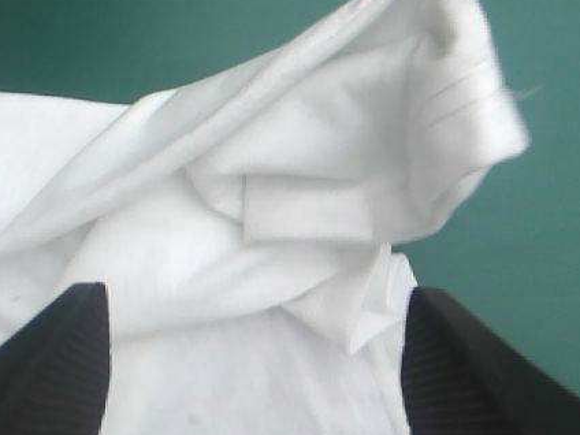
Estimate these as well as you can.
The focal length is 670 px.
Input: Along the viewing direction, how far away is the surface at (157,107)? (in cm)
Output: 22.8
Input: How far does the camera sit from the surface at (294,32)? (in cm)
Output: 24.2
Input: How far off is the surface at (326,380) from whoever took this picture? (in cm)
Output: 25.3
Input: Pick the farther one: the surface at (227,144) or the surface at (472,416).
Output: surface at (227,144)
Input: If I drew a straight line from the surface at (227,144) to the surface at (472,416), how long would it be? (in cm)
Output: 14.3
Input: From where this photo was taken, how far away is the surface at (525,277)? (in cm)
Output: 25.0
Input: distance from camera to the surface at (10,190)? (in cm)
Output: 24.4
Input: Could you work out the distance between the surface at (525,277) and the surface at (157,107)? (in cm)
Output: 14.3
